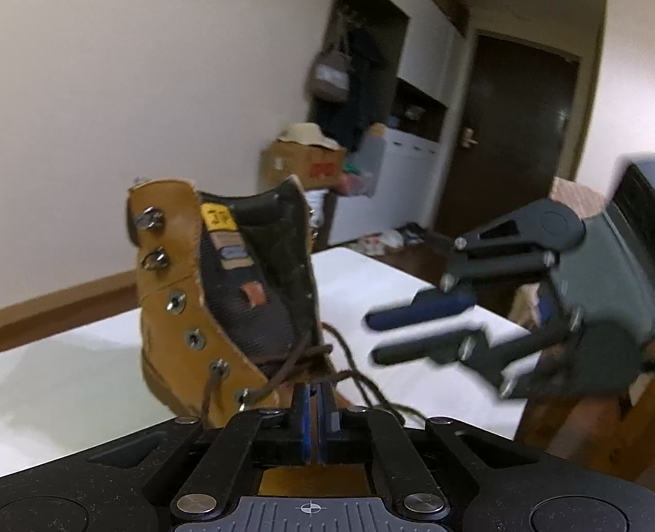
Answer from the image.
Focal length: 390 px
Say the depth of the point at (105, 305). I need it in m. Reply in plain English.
The point at (105, 305) has a depth from the camera of 1.61 meters.
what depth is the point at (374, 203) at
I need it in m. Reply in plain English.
The distance from the camera to the point at (374, 203) is 2.67 meters.
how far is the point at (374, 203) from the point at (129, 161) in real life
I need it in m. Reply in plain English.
The segment joining the point at (129, 161) and the point at (374, 203) has a length of 1.67 meters.
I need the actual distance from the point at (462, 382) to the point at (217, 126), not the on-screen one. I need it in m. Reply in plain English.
The straight-line distance between the point at (462, 382) and the point at (217, 126) is 1.81 meters.
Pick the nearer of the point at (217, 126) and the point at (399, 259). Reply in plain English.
Of the point at (217, 126) and the point at (399, 259), the one in front from the camera's view is the point at (217, 126).
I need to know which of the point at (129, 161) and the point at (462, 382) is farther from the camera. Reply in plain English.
As for the point at (129, 161) and the point at (462, 382), the farther away is the point at (129, 161).
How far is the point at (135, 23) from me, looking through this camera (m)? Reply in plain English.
The distance from the camera to the point at (135, 23) is 1.20 meters.
